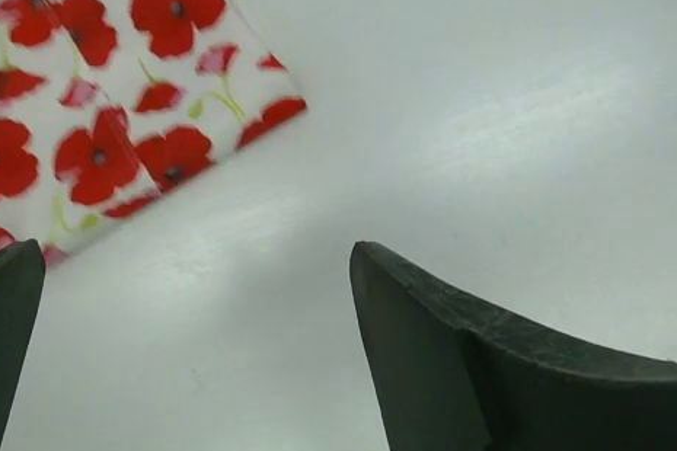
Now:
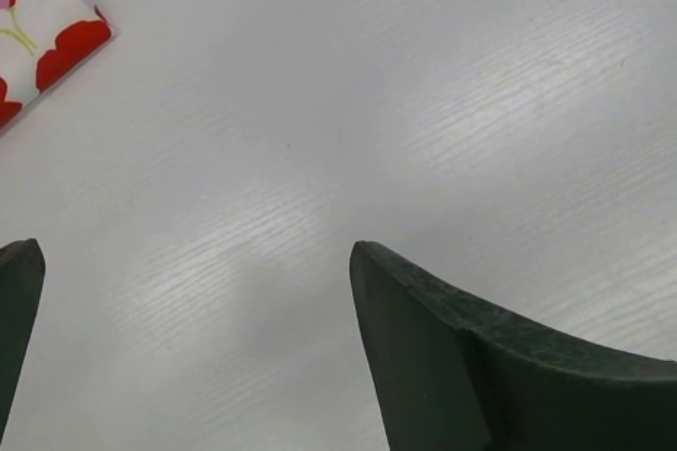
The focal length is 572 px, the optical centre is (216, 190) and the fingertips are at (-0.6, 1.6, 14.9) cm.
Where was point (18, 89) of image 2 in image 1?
[220, 150]
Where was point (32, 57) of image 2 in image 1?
[239, 123]
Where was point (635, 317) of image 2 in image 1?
out of view
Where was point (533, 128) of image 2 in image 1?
out of view
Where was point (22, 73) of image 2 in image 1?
[227, 136]
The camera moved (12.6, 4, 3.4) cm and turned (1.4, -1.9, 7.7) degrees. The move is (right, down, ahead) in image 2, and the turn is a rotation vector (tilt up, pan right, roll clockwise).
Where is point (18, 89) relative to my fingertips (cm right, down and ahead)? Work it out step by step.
In image 1: (220, 150)
Lens distortion: small
With the camera's turn undone = (220, 150) rotated by (-1.4, 1.9, -7.7) degrees = (234, 163)
Disparity in x = 234 - 18 = 216 px
Pixels from centre = 234 - 216 = 18 px
Depth = (focal length × move right - pixels from centre × move ahead) / disparity = (572 × 12.6 - 18 × 3.4) / 216 = (7207.2 - 61.2) / 216 = 7146 / 216 = 33.1 cm
Right of the camera ≈ -11.6 cm
Down from the camera ≈ -5.9 cm
From the fingertips = (right, down, depth) - fingertips = (-11.6, -5.9, 33.1) - (-0.6, 1.6, 14.9) = (-11.0, -7.5, 18.2) cm
Between the fingers? no
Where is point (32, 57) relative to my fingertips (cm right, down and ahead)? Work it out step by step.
In image 1: (239, 123)
Lens distortion: small
With the camera's turn undone = (239, 123) rotated by (-1.4, 1.9, -7.7) degrees = (250, 133)
Disparity in x = 250 - 32 = 218 px
Pixels from centre = 250 - 216 = 34 px
Depth = (focal length × move right - pixels from centre × move ahead) / disparity = (572 × 12.6 - 34 × 3.4) / 218 = (7207.2 - 115.6) / 218 = 7091.6 / 218 = 32.5 cm
Right of the camera = (x - centre x) × depth / focal length = (32 - 216) × 32.5 / 572 = -10.5 cm
Down from the camera = (y - centre y) × depth / focal length = (57 - 190) × 32.5 / 572 = -7.6 cm
From the fingertips = (right, down, depth) - fingertips = (-10.5, -7.6, 32.5) - (-0.6, 1.6, 14.9) = (-9.9, -9.2, 17.6) cm
Between the fingers? no
